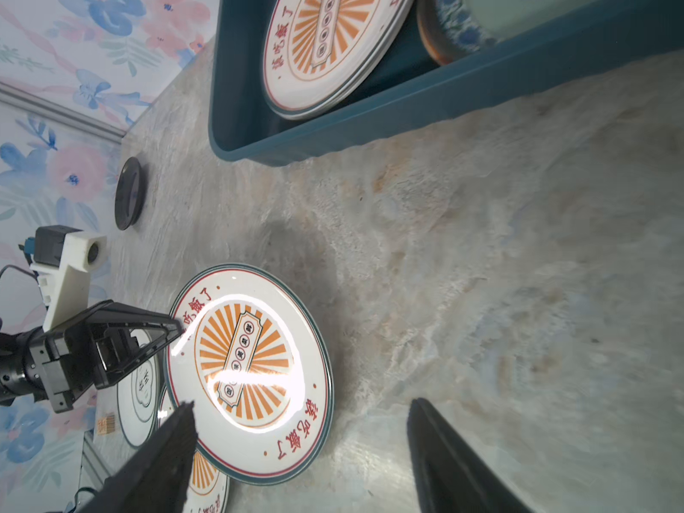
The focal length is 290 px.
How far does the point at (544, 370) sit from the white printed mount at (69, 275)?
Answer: roughly 356 millimeters
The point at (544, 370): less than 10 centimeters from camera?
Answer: no
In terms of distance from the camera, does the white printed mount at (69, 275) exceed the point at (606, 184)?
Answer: yes
